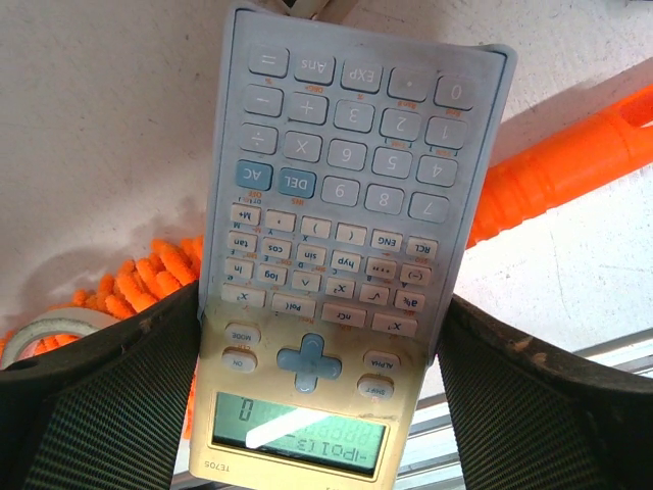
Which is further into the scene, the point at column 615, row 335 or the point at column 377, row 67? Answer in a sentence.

Comparing how far the point at column 615, row 335 and the point at column 377, row 67 are from the camera, the farther is the point at column 615, row 335.

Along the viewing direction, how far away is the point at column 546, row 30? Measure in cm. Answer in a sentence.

The estimated depth of the point at column 546, row 30 from the camera is 14.3 centimeters.

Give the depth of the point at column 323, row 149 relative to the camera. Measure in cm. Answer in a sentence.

From the viewpoint of this photo, the point at column 323, row 149 is 11.3 centimeters away.

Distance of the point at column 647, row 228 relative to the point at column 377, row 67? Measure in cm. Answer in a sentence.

A straight line from the point at column 377, row 67 to the point at column 647, row 228 would be 14.3 centimeters long.

